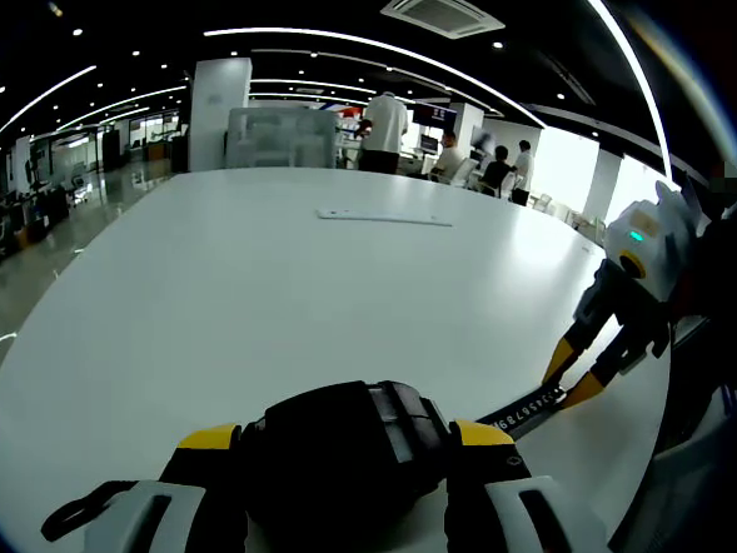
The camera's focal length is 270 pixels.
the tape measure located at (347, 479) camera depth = 0.060 m
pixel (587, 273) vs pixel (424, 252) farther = pixel (587, 273)
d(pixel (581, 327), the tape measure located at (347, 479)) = 0.238 m
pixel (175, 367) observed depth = 0.149 m
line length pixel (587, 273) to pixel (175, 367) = 0.733 m
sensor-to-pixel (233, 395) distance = 0.144 m
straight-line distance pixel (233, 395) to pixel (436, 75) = 6.265 m
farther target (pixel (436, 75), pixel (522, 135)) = pixel (522, 135)
